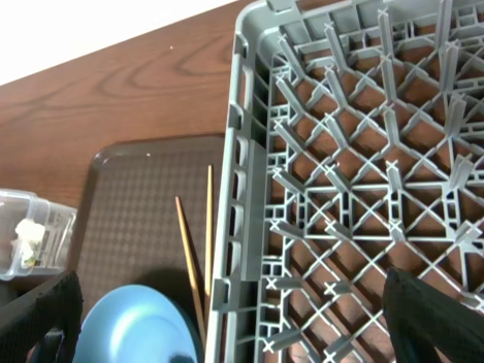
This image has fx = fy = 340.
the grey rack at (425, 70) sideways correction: 21.1 centimeters to the right
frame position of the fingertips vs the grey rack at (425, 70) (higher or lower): lower
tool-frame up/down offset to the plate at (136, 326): 30.7 centimeters down
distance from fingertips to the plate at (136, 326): 42.3 centimeters
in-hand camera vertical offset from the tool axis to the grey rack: 2.4 centimeters up
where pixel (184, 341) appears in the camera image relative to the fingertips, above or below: below
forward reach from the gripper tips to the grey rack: 31.7 centimeters
